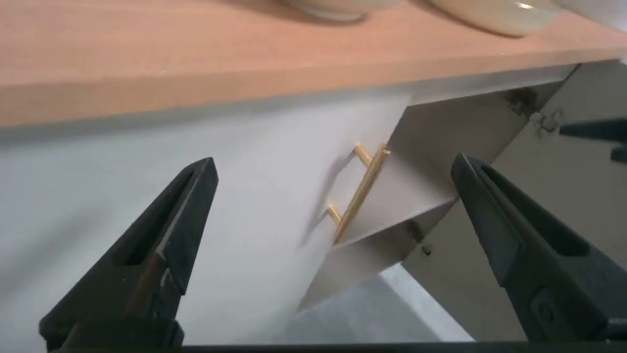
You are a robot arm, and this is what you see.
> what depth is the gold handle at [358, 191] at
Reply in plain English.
The camera is 308 mm from the gold handle at [358, 191].
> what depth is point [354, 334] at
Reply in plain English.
The camera is 867 mm from point [354, 334].
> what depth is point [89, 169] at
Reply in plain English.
The camera is 153 mm from point [89, 169].
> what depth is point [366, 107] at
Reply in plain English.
The camera is 242 mm from point [366, 107].
